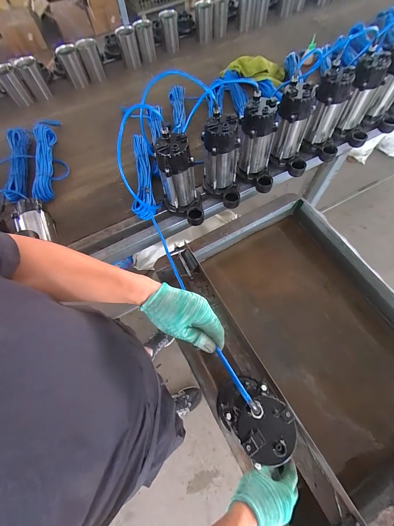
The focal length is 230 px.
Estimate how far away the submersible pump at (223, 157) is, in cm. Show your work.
Edges: (225, 113), (225, 206)
Physical size ≈ 28.2 cm
Size in pixels = 206 - 113 = 93 px
Depth = focal length · physical size / size in pixels = 230 · 28.2 / 93 = 69.7 cm
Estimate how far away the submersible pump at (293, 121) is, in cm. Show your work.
Edges: (304, 82), (290, 175)
Physical size ≈ 30.2 cm
Size in pixels = √((304 - 290)² + (175 - 82)²) = 94 px
Depth = focal length · physical size / size in pixels = 230 · 30.2 / 94 = 73.9 cm
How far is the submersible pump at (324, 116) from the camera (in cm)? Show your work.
Edges: (344, 66), (320, 159)
Physical size ≈ 31.7 cm
Size in pixels = √((344 - 320)² + (159 - 66)²) = 96 px
Depth = focal length · physical size / size in pixels = 230 · 31.7 / 96 = 75.9 cm
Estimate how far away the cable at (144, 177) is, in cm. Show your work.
Edges: (142, 137), (141, 219)
Physical size ≈ 29.2 cm
Size in pixels = √((142 - 141)² + (219 - 137)²) = 82 px
Depth = focal length · physical size / size in pixels = 230 · 29.2 / 82 = 81.9 cm
